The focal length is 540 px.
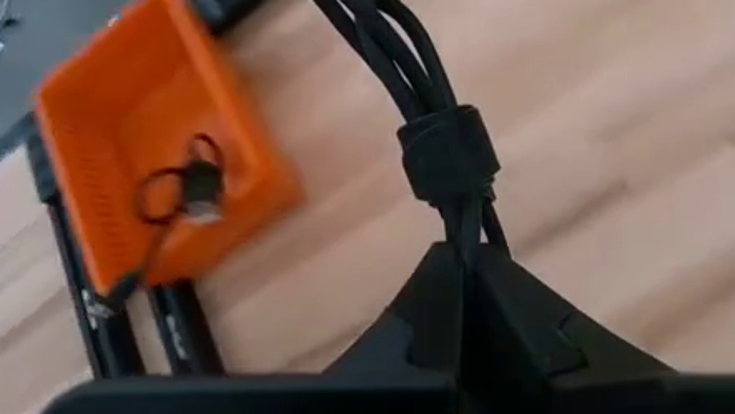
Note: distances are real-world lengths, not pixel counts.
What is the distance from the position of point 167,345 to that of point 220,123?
0.465 feet

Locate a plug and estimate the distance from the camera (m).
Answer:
(190, 190), 0.289 m

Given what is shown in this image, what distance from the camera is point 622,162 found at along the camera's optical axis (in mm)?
271

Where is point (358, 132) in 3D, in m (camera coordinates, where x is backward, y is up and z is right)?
(-0.338, 0.047, -0.005)

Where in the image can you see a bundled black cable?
(439, 148)

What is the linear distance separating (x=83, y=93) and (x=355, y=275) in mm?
213

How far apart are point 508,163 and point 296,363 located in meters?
0.169

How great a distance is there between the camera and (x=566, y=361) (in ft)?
0.198

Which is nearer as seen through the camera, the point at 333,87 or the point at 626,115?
the point at 626,115

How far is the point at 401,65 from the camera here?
10.5cm

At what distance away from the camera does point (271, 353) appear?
0.333 metres

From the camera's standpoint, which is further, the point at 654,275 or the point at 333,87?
the point at 333,87

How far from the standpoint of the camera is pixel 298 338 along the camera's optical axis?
1.075ft

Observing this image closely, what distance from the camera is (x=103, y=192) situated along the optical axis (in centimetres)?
34.2

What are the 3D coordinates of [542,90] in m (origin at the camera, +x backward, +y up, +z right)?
(-0.295, 0.066, 0.100)

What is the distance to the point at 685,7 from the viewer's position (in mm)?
271

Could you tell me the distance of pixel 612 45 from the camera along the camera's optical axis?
0.930ft

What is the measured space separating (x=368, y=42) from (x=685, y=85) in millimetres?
233

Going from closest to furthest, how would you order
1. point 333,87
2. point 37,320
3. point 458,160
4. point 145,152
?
point 458,160, point 333,87, point 145,152, point 37,320
